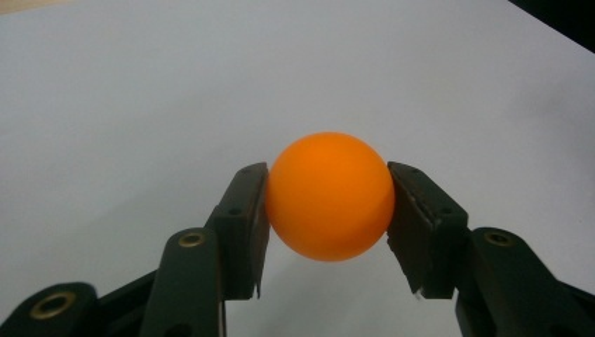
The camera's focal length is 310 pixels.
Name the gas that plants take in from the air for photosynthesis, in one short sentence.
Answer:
Plants take in carbon dioxide for photosynthesis.
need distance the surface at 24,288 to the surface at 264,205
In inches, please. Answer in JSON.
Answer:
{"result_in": 5.5}
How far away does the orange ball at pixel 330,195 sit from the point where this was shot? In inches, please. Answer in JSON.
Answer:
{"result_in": 2.7}
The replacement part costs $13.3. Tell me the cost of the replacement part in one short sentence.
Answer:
The replacement part costs $13.3.
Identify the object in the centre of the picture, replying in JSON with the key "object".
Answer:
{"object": "ball"}
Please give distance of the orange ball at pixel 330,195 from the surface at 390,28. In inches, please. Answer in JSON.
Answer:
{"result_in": 12.1}
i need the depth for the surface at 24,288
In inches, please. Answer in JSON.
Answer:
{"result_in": 5.6}
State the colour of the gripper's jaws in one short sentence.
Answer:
The gripper's jaws are black.
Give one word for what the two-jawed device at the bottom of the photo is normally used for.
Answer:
Gripping
